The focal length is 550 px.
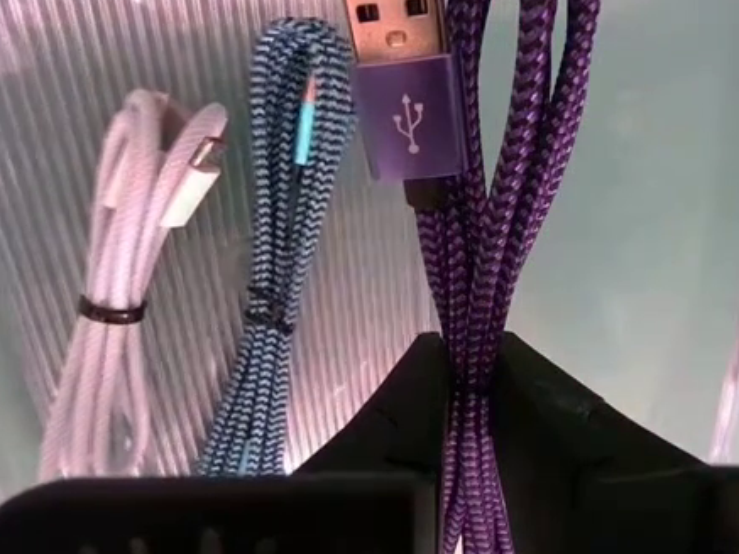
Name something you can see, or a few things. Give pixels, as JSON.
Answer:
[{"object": "purple cable", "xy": [489, 223]}]

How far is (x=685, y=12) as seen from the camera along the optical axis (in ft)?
0.606

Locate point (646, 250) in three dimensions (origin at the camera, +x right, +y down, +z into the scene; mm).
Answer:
(119, -11, 220)

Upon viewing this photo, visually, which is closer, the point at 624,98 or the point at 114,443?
the point at 114,443

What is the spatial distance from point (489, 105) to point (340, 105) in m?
0.058

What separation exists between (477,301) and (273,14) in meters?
0.095

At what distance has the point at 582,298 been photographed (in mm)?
214

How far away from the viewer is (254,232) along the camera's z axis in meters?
0.146

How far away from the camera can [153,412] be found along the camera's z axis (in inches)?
6.28

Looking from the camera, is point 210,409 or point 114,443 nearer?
point 114,443

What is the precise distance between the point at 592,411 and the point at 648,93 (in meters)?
0.169

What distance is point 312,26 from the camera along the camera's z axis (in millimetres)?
132

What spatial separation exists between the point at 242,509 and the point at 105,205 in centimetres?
10.6

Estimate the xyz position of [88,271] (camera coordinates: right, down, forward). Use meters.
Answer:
(-0.063, -0.001, 0.129)

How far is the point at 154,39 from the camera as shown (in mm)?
130

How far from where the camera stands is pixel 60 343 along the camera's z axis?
0.146 meters

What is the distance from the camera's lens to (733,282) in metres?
0.254
